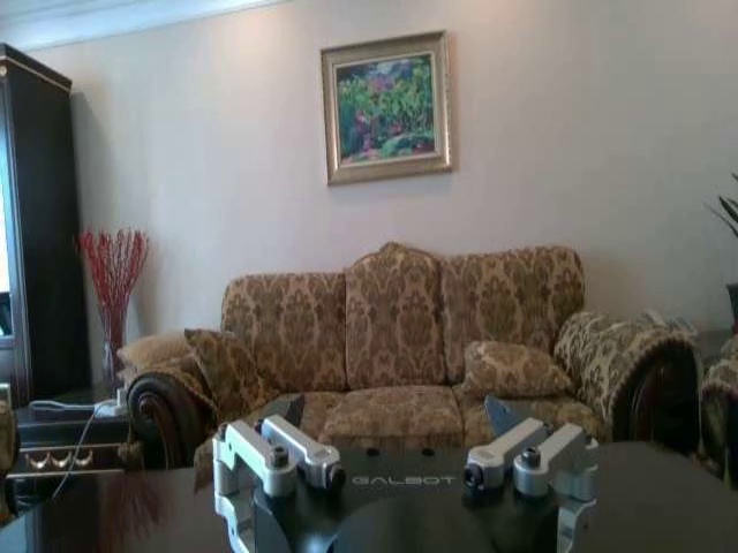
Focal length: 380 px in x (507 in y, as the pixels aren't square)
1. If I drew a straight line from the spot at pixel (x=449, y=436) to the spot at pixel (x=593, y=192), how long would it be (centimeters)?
Approximately 157.0 centimeters
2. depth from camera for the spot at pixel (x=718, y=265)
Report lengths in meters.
Approximately 2.148 meters
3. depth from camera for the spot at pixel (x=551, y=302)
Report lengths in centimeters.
Approximately 194.7 centimeters
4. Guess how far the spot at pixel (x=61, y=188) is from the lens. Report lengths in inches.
Approximately 97.7 inches
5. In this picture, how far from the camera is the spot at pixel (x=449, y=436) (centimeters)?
Approximately 139.2 centimeters
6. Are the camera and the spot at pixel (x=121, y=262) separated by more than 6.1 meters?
No
